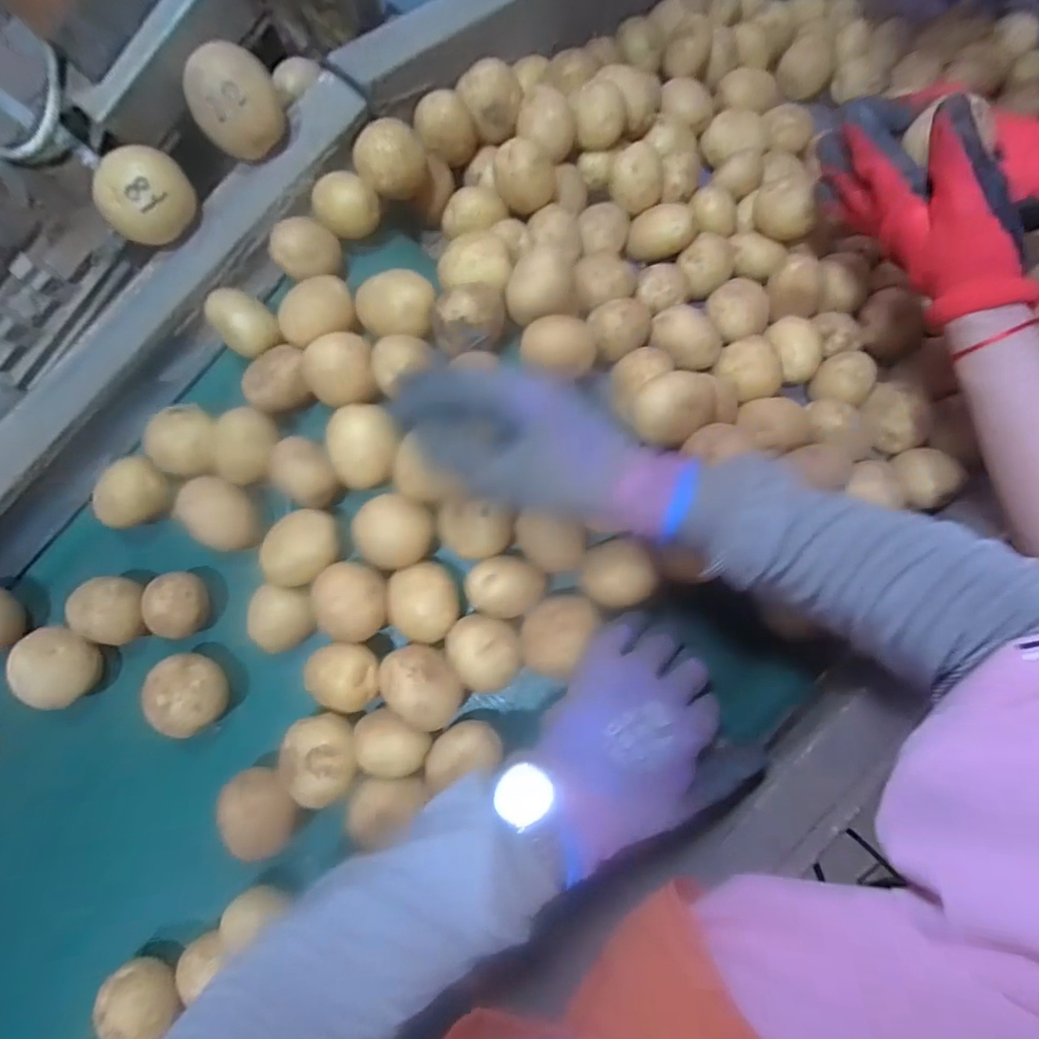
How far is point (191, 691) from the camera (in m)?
0.382
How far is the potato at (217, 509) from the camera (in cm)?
42.1
